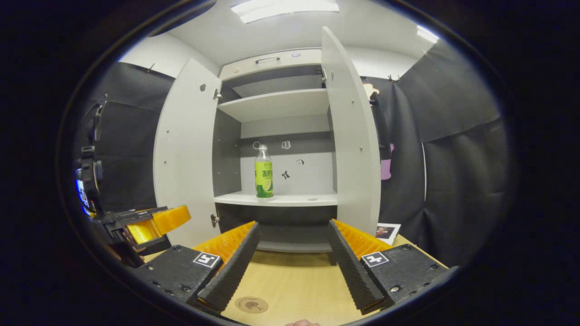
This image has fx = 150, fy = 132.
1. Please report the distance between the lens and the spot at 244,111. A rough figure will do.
About 65cm.
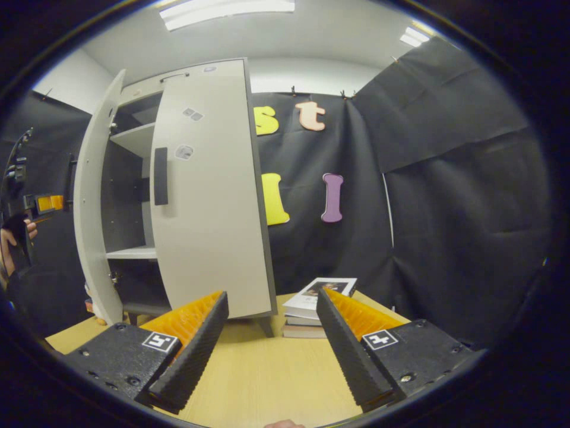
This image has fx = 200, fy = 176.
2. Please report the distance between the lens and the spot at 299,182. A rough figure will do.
About 101cm.
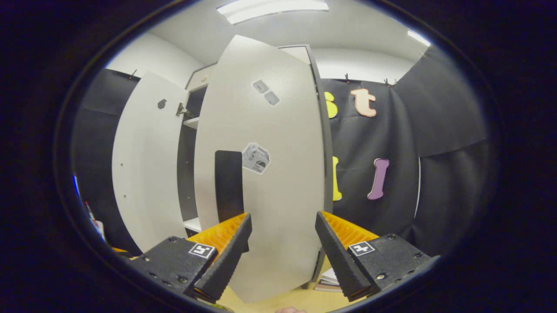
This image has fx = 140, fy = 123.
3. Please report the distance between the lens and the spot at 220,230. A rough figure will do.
About 10cm.
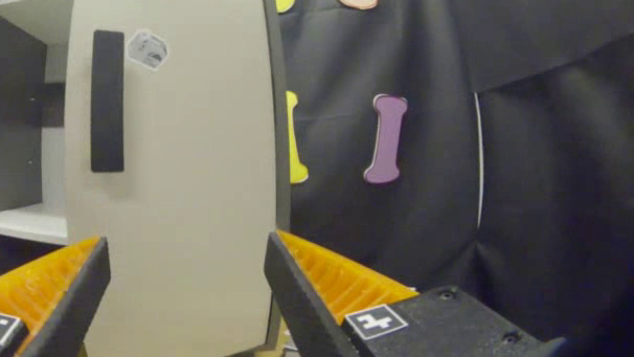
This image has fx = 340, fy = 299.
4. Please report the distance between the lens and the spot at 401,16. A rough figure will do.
About 103cm.
